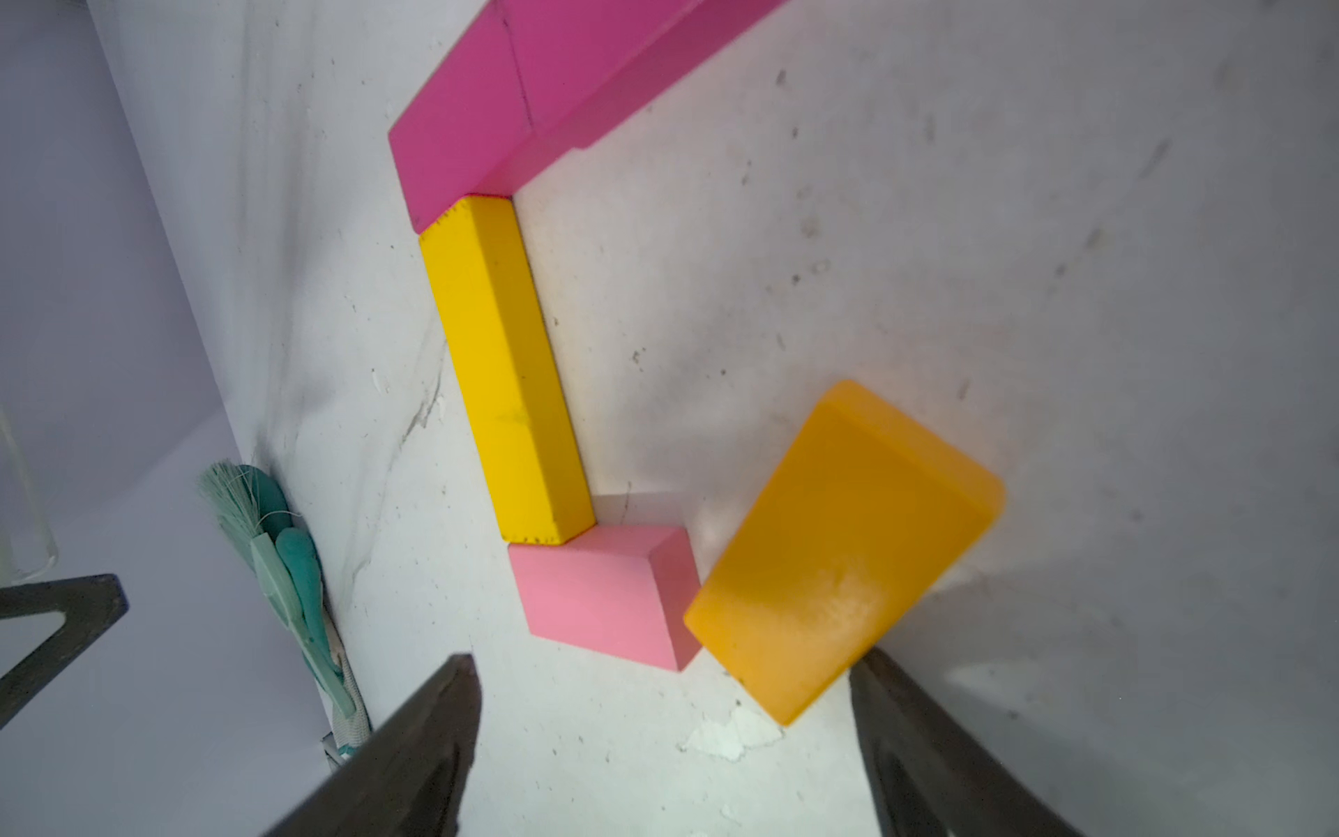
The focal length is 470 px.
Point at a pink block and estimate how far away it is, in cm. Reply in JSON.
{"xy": [608, 601], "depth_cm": 12.4}
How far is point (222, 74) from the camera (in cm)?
25.3
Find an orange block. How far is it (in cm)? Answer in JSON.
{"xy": [845, 552], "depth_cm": 8.2}
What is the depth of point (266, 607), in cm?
48.7
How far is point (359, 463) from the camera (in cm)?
25.6
